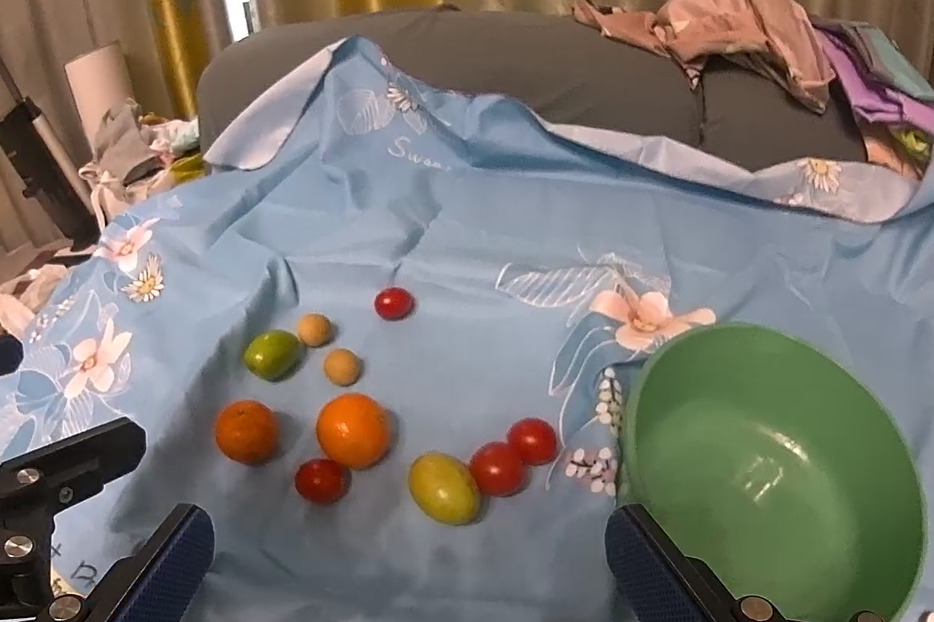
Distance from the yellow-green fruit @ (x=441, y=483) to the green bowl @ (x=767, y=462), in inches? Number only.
8.8
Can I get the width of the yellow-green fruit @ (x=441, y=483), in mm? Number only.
33
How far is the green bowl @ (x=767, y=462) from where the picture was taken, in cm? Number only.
25.0
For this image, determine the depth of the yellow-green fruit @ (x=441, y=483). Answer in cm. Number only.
24.8
